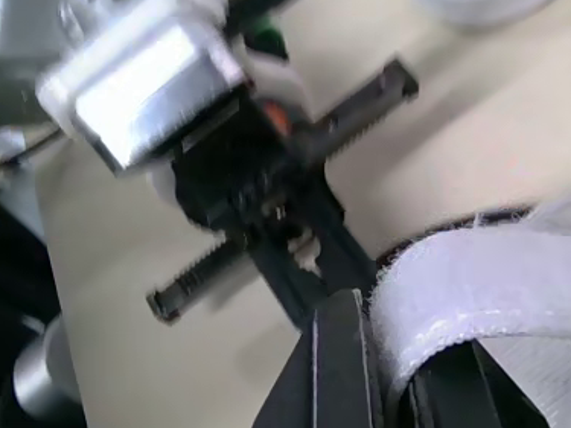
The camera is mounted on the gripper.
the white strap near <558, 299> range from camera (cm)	6.9
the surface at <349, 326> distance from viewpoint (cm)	7.5
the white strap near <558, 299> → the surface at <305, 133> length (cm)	12.6
